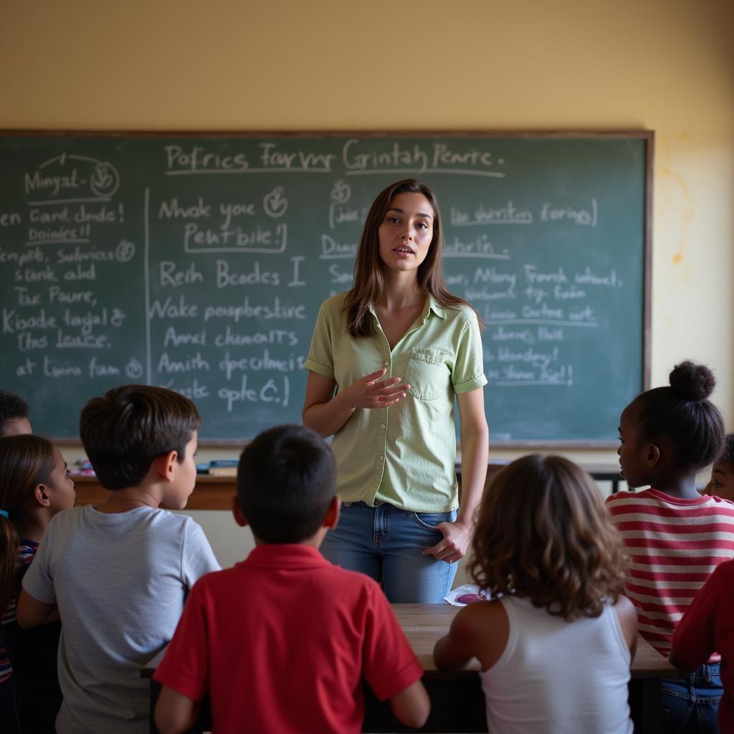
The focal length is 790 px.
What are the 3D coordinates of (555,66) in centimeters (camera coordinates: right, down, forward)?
(90, -144, 379)

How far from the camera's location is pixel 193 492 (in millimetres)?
3572

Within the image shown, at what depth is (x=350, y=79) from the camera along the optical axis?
379 centimetres

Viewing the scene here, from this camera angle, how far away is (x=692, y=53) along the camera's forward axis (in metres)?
3.80

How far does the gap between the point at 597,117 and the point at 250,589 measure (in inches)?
130

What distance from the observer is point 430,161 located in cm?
379

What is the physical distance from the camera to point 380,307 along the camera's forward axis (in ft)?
6.61

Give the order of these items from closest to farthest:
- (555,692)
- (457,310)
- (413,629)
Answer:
(555,692), (413,629), (457,310)

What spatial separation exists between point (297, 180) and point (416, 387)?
2195 millimetres

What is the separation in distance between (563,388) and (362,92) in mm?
1716

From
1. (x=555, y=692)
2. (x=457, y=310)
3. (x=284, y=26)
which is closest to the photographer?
(x=555, y=692)

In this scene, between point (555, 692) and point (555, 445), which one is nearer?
point (555, 692)

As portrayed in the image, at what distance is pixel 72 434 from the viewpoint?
3842 mm

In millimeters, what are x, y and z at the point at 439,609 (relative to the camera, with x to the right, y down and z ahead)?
(149, 500, 1635)

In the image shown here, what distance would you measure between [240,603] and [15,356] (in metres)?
3.08

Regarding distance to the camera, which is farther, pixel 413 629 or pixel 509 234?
pixel 509 234

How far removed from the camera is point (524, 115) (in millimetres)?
3803

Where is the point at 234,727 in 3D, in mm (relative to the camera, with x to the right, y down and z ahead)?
(-197, 539, 1184)

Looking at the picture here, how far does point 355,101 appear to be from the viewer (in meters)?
3.79

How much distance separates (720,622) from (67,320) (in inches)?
129

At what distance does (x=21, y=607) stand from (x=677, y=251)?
3328mm

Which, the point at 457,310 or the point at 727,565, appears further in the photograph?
the point at 457,310

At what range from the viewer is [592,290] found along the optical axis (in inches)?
150
